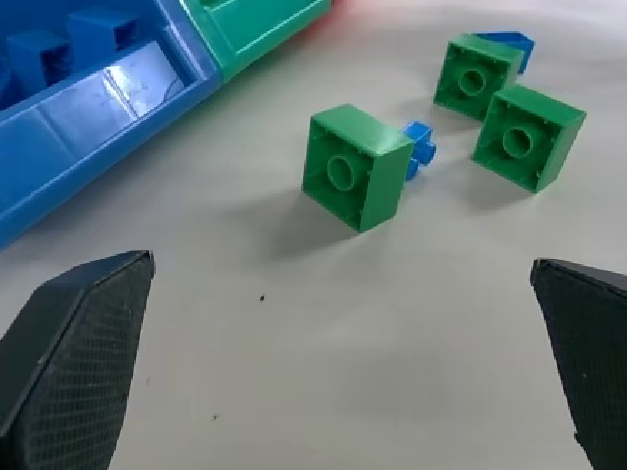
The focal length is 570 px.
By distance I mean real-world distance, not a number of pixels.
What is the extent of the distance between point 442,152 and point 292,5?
10.2 cm

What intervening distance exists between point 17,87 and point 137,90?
0.068m

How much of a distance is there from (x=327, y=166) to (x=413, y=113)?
3.60 inches

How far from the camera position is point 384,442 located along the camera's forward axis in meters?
0.133

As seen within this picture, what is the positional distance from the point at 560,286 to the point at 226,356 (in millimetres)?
87

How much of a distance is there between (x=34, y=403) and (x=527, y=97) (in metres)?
0.210

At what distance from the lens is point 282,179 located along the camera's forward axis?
21.6 centimetres

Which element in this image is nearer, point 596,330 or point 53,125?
point 596,330

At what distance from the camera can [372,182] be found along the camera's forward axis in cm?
18.4

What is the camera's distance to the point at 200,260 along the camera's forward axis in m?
0.177

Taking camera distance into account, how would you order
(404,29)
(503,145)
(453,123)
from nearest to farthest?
1. (503,145)
2. (453,123)
3. (404,29)

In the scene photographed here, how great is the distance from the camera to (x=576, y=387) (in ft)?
0.291

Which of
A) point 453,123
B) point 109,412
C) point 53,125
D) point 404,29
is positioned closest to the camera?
point 109,412

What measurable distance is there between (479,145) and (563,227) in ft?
0.163

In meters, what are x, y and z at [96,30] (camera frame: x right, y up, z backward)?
(-0.073, 0.069, -0.189)

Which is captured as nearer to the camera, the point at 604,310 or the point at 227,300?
the point at 604,310

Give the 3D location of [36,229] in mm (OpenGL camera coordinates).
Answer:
(-89, 2, -179)

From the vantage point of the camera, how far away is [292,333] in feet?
0.517

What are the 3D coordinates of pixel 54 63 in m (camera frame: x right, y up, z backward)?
(-0.098, 0.065, -0.210)

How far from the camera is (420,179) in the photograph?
0.226m

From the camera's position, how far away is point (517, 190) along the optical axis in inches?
8.95

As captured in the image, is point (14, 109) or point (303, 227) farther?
point (303, 227)

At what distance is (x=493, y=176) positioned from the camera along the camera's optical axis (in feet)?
0.768
